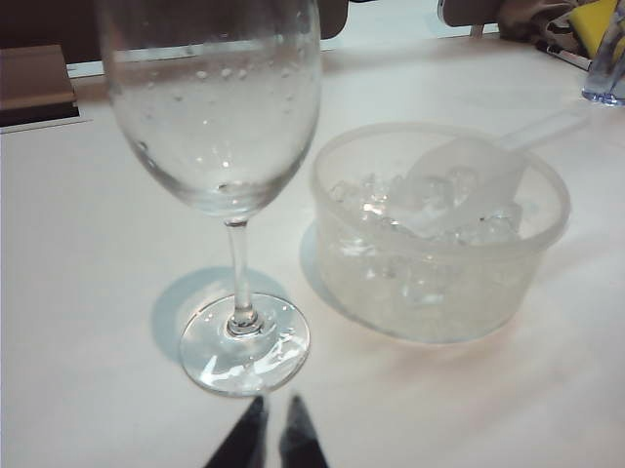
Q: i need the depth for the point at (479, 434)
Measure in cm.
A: 22cm.
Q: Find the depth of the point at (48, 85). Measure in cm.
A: 54cm.
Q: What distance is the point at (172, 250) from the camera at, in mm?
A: 320mm.
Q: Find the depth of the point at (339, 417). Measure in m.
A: 0.22m.
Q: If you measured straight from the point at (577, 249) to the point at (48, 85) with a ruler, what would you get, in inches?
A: 23in.
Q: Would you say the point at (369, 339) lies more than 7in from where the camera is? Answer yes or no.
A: Yes.
